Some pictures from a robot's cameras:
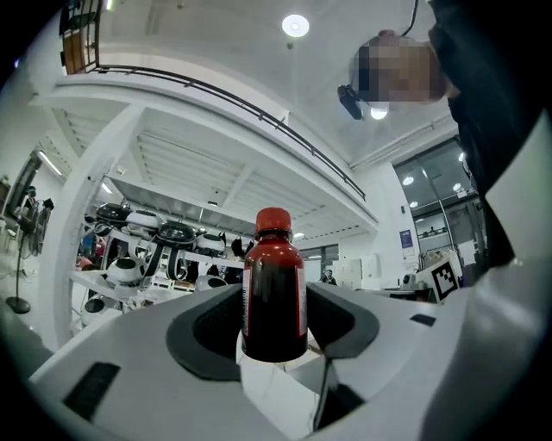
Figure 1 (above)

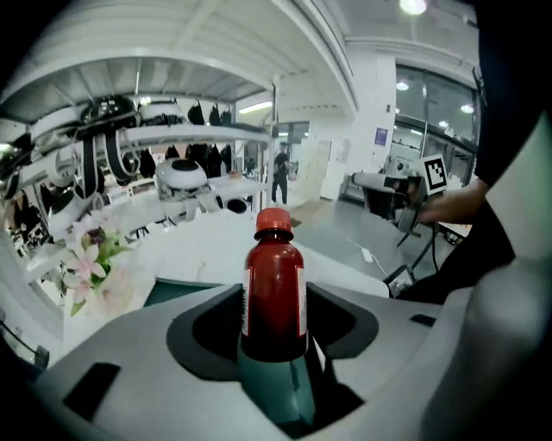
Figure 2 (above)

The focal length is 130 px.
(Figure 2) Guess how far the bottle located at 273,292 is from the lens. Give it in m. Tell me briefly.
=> The depth is 0.08m.
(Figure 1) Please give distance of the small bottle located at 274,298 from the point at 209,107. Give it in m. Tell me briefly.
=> ~1.76m
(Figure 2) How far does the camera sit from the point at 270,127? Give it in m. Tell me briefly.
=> The point at 270,127 sits about 0.92m away.
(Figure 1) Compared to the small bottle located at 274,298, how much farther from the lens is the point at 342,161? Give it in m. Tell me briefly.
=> The point at 342,161 is 3.75m farther back.
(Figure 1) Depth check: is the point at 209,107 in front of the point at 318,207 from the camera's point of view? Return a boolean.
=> True
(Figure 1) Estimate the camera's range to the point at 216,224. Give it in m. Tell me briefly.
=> Maybe 1.43m.
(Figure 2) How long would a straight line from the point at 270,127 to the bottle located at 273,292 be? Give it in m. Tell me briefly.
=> Just about 1.17m.
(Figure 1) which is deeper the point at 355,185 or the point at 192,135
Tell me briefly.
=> the point at 355,185
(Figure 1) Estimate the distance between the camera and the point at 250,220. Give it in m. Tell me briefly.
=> Approximately 1.20m.
